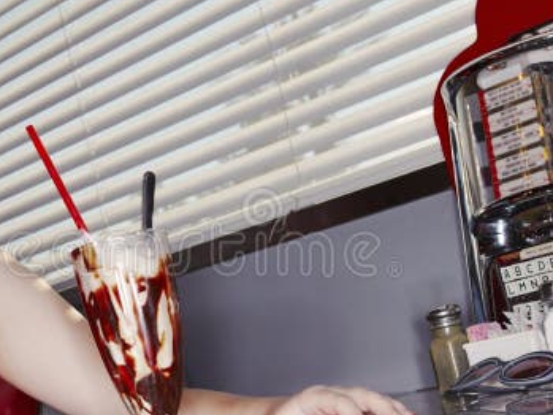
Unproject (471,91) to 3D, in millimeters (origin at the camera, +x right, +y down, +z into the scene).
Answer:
(243, -146, 1398)

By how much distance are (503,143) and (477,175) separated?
55 mm

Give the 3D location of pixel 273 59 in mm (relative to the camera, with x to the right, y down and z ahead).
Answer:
(-6, -254, 1880)

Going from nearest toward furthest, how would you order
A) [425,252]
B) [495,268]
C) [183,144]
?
[495,268]
[425,252]
[183,144]

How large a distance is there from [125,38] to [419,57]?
2.25 feet

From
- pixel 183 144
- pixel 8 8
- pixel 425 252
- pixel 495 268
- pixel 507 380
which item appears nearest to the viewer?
pixel 507 380

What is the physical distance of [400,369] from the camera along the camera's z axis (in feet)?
5.59

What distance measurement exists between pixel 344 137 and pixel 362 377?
39cm

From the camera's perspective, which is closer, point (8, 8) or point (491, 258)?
point (491, 258)

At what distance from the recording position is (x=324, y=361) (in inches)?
71.4

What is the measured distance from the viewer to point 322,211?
1.80 meters

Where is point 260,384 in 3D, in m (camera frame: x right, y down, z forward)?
(-0.03, 0.31, 1.92)

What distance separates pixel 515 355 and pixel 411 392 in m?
0.38

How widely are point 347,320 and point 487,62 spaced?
1.85 feet

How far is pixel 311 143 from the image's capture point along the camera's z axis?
183cm

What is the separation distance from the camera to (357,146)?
69.6 inches

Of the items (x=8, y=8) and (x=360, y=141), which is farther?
(x=8, y=8)

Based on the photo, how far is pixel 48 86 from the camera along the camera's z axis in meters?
2.36

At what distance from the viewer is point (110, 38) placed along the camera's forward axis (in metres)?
2.16

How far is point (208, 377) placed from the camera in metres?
2.02

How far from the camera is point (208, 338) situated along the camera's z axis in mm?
2014

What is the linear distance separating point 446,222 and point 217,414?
0.61m

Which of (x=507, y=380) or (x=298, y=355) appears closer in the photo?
(x=507, y=380)
